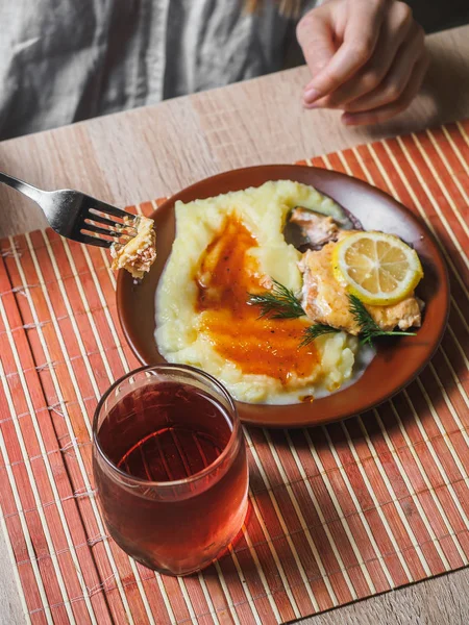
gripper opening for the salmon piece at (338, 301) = 0.064 meters
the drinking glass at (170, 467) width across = 0.086 meters
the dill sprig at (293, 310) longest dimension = 0.115 meters
